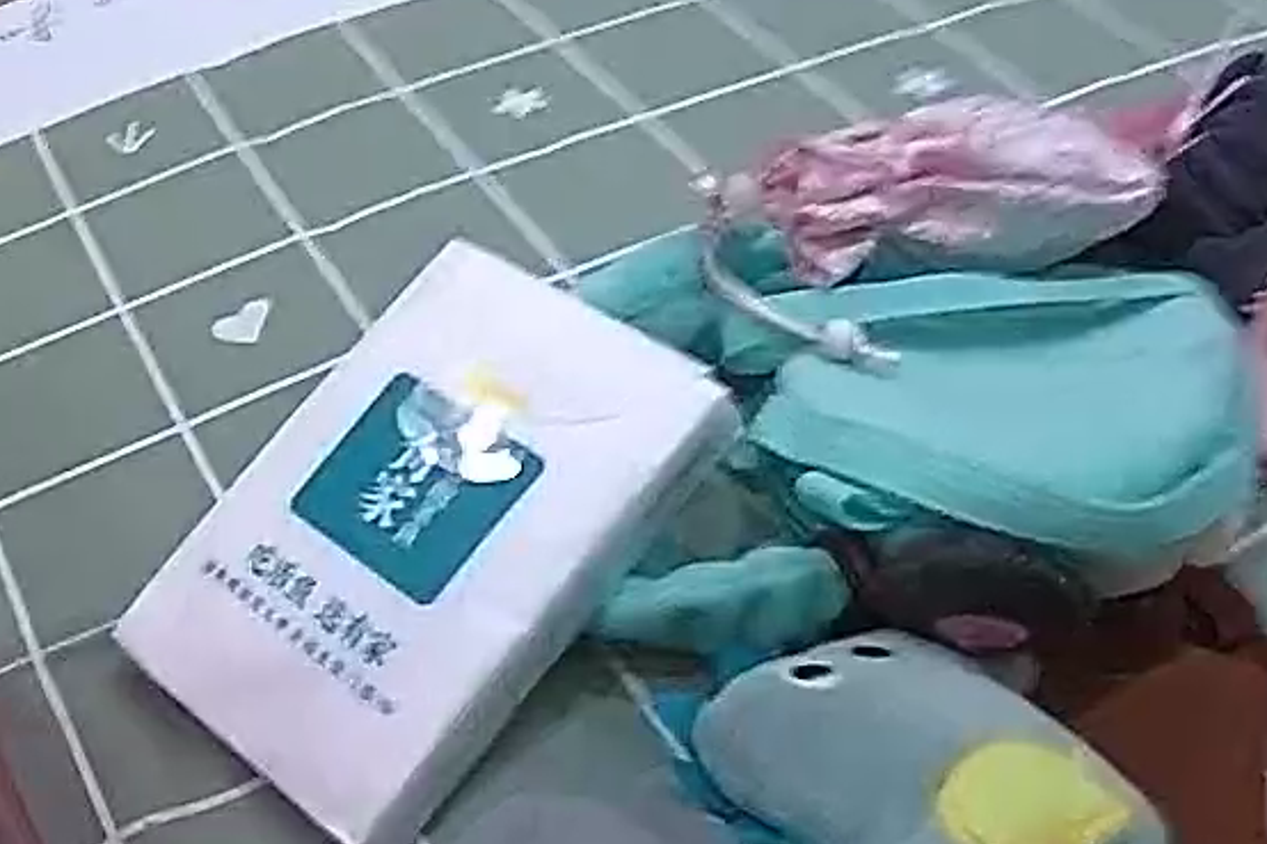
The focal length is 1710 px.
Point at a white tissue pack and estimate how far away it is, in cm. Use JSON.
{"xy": [355, 614], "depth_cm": 27.8}
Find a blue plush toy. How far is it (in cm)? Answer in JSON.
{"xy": [977, 831], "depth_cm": 23.0}
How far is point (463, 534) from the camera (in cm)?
28.0
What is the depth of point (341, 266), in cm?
38.5
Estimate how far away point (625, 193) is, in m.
0.40
